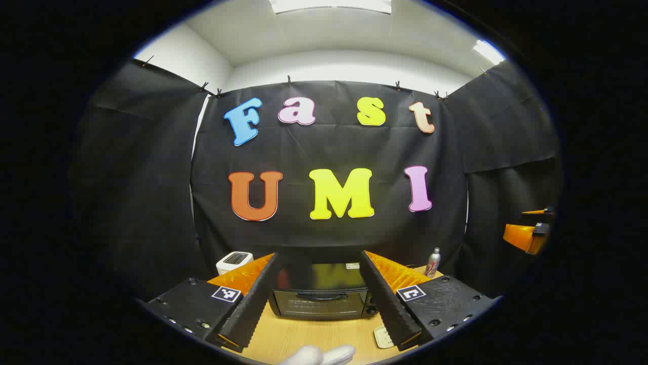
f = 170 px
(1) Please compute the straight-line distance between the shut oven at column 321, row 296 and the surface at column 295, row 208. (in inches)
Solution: 21.1
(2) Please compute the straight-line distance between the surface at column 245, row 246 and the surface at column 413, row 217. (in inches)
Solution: 37.2
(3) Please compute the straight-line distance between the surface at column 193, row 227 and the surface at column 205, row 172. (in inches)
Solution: 14.8
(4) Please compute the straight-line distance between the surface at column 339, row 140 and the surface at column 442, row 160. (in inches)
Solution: 26.5
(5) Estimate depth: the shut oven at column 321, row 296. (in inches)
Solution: 13.1
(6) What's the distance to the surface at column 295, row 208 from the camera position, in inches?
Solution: 31.8
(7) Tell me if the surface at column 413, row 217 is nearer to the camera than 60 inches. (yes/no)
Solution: Yes.
